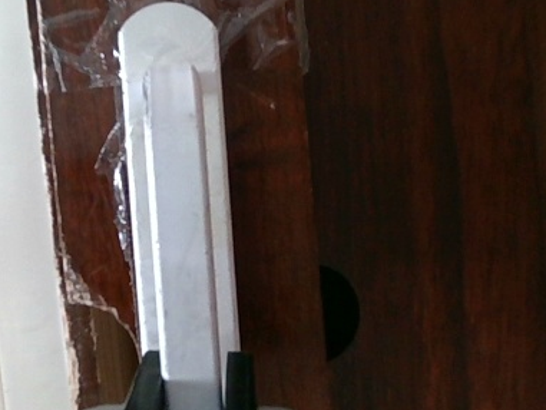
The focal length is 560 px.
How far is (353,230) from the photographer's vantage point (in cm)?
22.4

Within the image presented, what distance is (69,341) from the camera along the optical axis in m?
0.208

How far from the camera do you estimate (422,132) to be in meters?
0.226

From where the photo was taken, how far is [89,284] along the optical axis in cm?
17.6

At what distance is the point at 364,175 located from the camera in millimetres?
222

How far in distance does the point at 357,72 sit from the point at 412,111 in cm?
2.7

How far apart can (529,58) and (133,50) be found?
0.164 metres

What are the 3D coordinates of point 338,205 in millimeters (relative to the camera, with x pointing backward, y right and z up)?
(-222, 26, 0)

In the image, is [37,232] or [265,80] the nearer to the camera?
[265,80]

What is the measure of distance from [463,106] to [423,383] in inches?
4.47

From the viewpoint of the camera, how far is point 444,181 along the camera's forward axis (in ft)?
0.751

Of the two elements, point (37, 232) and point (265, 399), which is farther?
point (37, 232)

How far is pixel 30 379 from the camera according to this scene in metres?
0.219

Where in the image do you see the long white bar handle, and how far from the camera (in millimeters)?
[182, 255], 145 millimeters

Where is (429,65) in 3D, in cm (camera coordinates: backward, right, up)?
(-22.4, 6.2, 5.6)

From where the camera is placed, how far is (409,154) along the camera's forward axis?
225 millimetres

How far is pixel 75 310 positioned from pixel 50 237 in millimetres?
32

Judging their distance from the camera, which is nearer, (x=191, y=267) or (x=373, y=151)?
(x=191, y=267)
